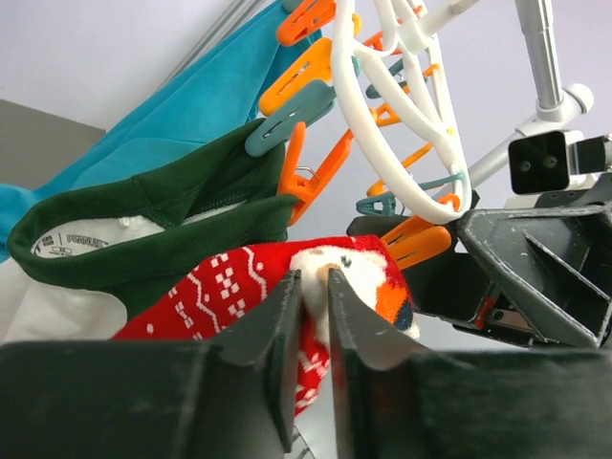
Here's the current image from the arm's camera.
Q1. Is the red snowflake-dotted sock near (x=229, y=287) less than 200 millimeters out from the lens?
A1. yes

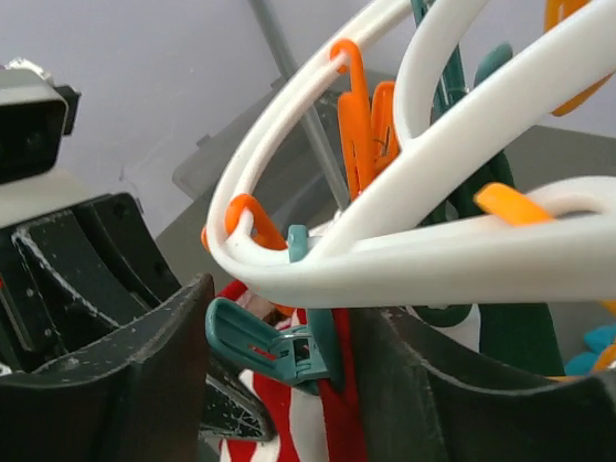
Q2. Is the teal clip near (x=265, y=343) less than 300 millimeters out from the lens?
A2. yes

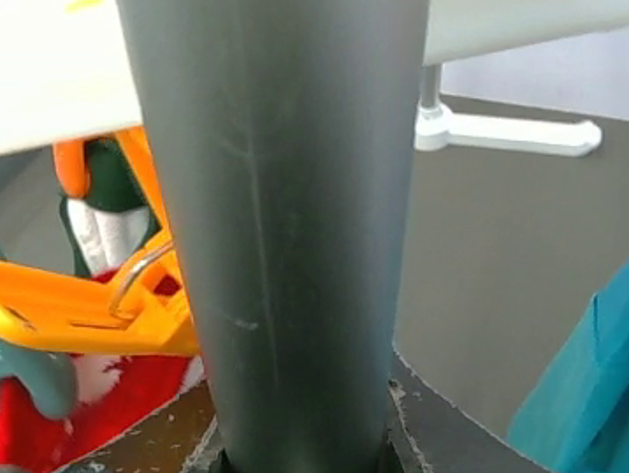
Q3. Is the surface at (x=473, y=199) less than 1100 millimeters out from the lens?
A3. yes

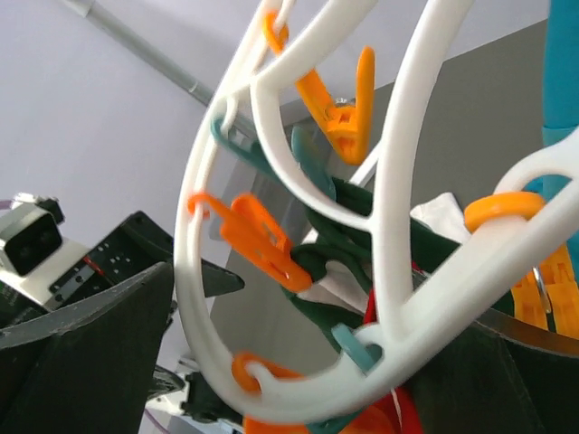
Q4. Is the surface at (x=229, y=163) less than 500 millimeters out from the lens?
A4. no

